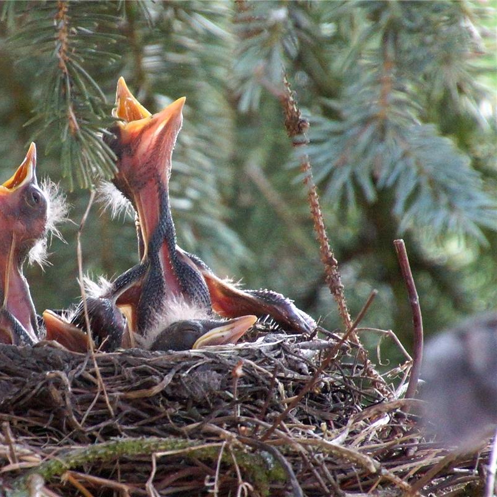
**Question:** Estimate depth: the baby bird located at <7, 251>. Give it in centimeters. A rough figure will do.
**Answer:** 52 centimeters

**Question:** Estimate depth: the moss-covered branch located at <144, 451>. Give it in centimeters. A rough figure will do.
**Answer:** 41 centimeters

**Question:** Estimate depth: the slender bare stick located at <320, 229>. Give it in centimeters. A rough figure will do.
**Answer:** 48 centimeters

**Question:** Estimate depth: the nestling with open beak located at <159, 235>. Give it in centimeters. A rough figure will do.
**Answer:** 52 centimeters

